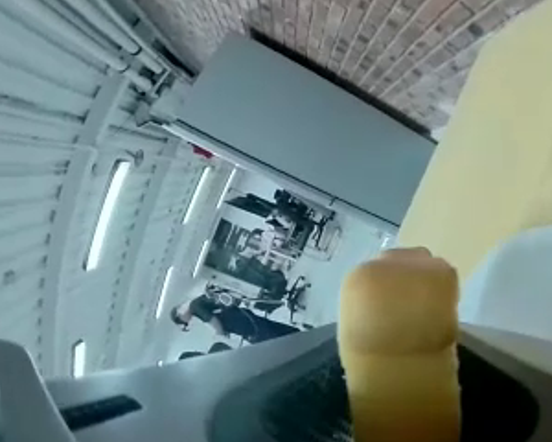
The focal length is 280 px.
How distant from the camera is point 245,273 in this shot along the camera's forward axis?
15.748 feet

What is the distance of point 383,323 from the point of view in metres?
0.07

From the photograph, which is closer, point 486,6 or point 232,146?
point 486,6

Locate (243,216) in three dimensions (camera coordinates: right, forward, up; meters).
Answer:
(-0.512, 4.715, 0.071)

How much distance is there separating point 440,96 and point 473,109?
2.786ft

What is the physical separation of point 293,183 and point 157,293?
4.63m

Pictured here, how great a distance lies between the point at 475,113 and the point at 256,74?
125.8 centimetres

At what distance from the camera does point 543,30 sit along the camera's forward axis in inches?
6.71

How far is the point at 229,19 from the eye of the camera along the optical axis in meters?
1.37

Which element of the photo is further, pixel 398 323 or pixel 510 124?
pixel 510 124

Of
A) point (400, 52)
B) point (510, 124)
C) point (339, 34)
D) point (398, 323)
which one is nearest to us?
point (398, 323)

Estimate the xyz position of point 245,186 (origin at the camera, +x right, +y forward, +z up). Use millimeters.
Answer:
(-500, 4765, 544)

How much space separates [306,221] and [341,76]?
11.307 ft

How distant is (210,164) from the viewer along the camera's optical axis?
15.969 feet

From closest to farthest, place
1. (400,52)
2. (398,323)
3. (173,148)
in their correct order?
1. (398,323)
2. (400,52)
3. (173,148)

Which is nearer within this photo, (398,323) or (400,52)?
(398,323)

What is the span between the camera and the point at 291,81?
52.35 inches

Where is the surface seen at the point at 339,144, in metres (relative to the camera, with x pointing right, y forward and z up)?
(0.301, 1.359, 0.385)

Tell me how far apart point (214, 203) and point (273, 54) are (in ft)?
12.36

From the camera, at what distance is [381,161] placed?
1363mm

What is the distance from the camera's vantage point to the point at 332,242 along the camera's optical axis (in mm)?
4704

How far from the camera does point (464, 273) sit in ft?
0.65

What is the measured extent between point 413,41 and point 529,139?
77.8cm
